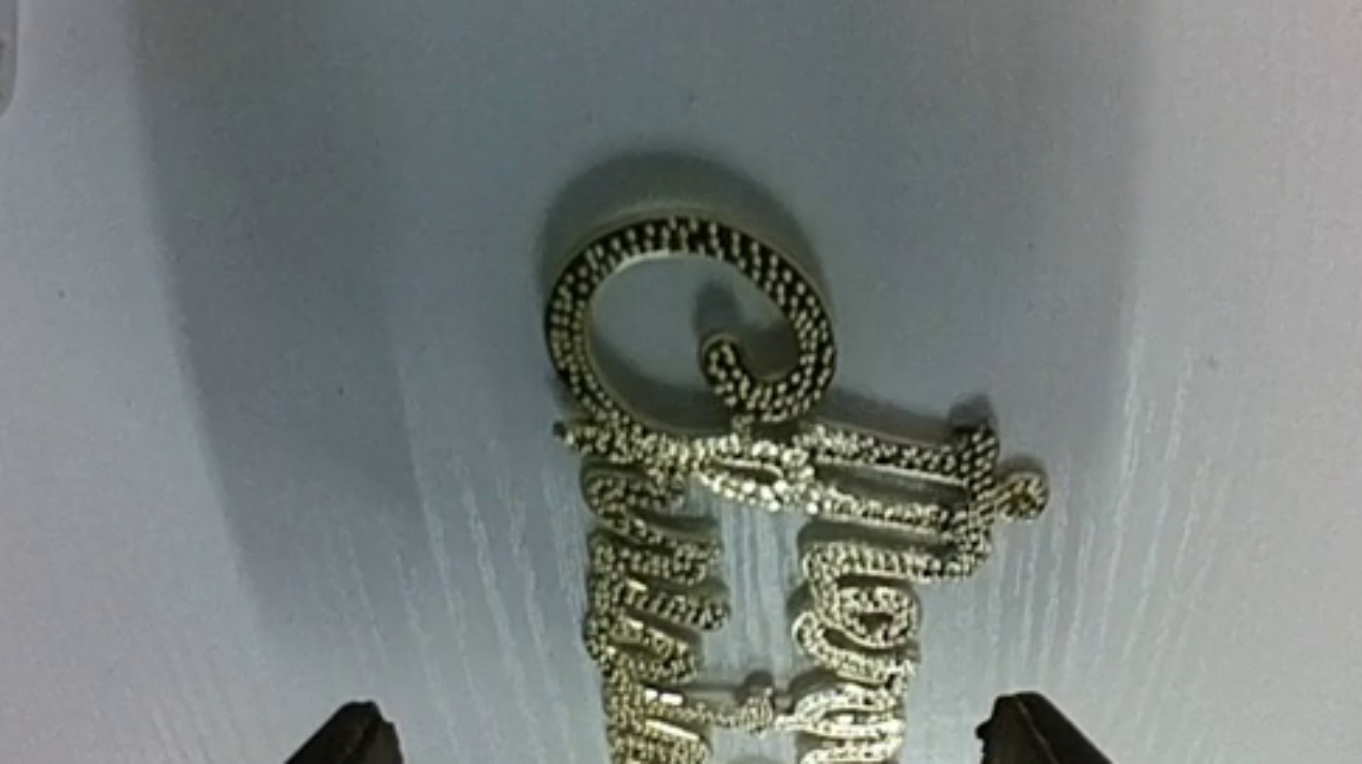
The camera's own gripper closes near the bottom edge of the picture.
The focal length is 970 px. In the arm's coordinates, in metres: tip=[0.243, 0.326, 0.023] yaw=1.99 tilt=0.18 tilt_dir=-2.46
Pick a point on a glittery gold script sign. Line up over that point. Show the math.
Glittery gold script sign: at (902, 509)
Going straight down, the gripper lands at: (702, 612)
Error right in the picture ~ 0.024 m
Error up in the picture ~ 0.015 m
Picture right, in the arm's axes = (cos(yaw), sin(yaw)) = (cos(1.99), sin(1.99)) = (-0.407, 0.913)
Picture up, in the arm's axes = (-sin(yaw), cos(yaw)) = (-0.913, -0.407)
Move = error right * picture right + error up * picture up = 0.024 * (-0.407, 0.913) + 0.015 * (-0.913, -0.407) = (-0.023, 0.016) m
Target = tip + move = (0.243, 0.326) + (-0.023, 0.016) = (0.220, 0.342) m
Length of the move = sqrt((-0.023)**2 + 0.016**2) = 0.028 m
Lined up already (within 0.02 m)? 0.028 >= 0.02, so no
